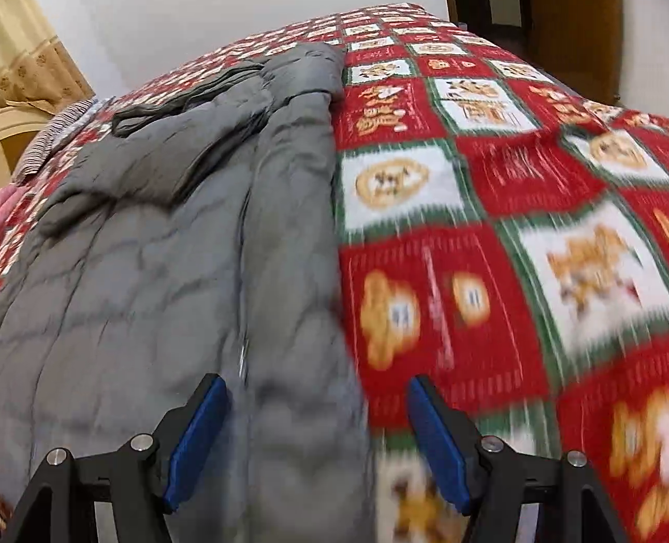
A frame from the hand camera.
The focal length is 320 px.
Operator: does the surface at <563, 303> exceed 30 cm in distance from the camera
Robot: no
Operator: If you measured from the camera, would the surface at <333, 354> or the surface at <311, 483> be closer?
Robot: surface at <311, 483>
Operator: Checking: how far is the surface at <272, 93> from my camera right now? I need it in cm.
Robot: 26.5
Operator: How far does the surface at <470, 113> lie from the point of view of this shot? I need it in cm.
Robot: 24.0
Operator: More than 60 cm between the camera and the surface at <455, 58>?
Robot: no
